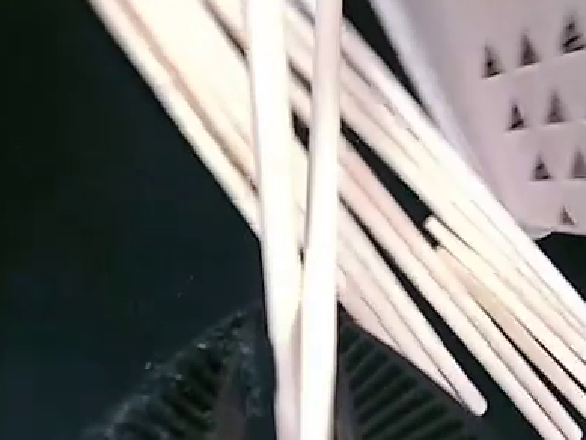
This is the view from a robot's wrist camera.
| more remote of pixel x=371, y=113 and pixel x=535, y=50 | pixel x=371, y=113 |
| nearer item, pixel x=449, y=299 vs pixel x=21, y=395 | pixel x=21, y=395 |
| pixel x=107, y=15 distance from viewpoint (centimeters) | 17.7 |
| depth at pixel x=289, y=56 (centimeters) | 18.9 |
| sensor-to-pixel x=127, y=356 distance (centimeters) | 17.9 |
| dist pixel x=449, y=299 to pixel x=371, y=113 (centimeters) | 6.0 |
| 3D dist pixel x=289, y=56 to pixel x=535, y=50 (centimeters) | 6.5 |
